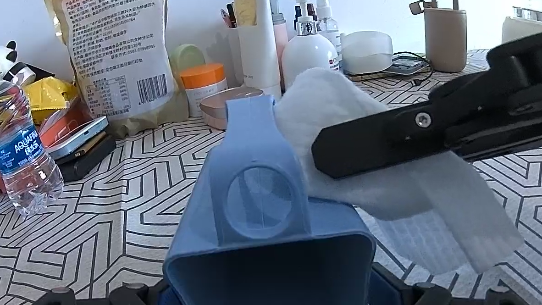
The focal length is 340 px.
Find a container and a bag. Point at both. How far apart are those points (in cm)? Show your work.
Container: at (201, 81), depth: about 42.3 cm
Bag: at (110, 19), depth: about 35.8 cm
Offset across the image: about 13.6 cm
Depth offset = 42.3 - 35.8 = 6.5 cm
Distance = sqrt(offset across the image^2 + depth offset^2) = sqrt(13.6^2 + 6.5^2) = 15.1 cm
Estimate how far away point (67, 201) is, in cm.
29.6
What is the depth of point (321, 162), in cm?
11.8
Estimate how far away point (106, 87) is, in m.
0.384
